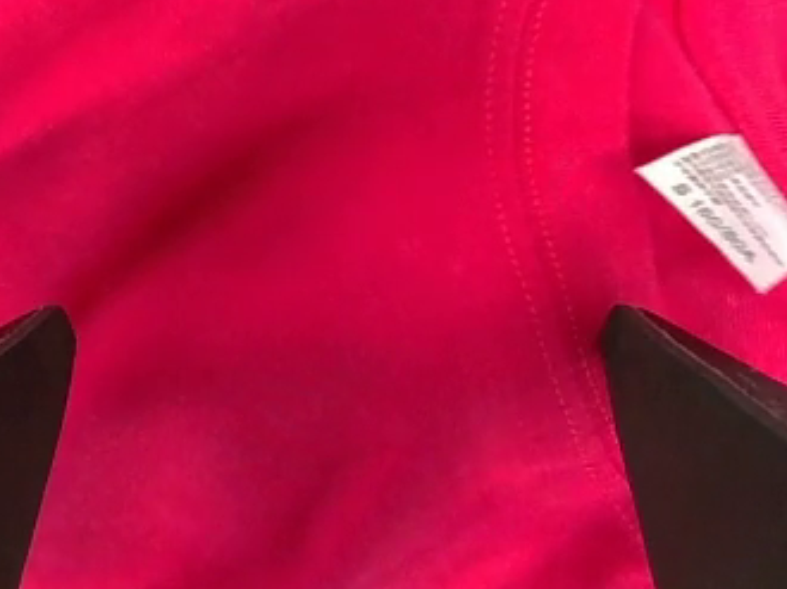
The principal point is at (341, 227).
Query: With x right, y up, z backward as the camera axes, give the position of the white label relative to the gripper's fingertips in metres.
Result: (0.063, 0.025, -0.003)
